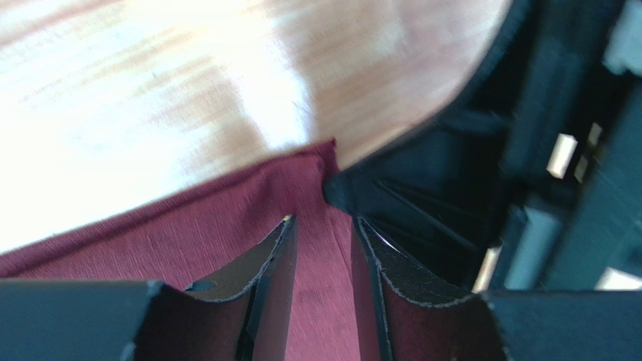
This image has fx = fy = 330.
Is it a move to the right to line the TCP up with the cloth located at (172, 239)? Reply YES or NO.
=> NO
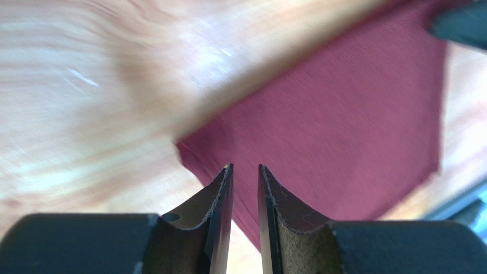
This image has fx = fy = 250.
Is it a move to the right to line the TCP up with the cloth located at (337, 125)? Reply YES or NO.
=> YES
